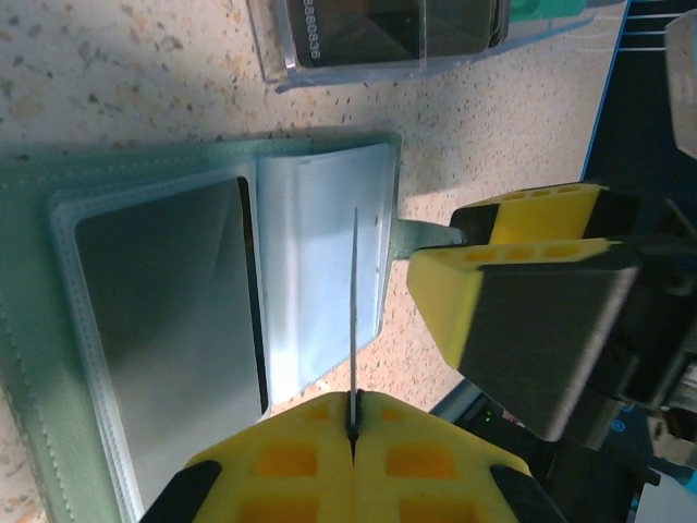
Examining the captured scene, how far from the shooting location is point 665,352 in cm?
11.2

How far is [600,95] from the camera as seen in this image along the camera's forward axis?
0.50 meters

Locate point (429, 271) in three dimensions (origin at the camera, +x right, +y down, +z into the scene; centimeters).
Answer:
(2.7, 0.4, 14.2)

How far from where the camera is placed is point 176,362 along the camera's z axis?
125mm

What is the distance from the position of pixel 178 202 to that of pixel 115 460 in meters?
0.08

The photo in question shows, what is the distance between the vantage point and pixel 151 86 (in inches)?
4.14

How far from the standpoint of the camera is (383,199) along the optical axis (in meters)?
0.18

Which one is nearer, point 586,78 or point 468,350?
point 468,350

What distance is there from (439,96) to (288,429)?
189mm

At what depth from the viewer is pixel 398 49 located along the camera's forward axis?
4.57 inches

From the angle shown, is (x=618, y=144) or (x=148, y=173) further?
(x=618, y=144)

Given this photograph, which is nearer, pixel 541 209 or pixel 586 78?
pixel 541 209

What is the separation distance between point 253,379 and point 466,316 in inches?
3.07

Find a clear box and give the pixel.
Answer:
[326,71]

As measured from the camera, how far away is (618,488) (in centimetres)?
32.9

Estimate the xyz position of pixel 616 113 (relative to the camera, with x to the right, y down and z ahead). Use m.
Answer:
(0.364, -0.199, 0.569)

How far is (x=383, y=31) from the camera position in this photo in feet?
0.38

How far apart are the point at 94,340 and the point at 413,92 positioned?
0.16m
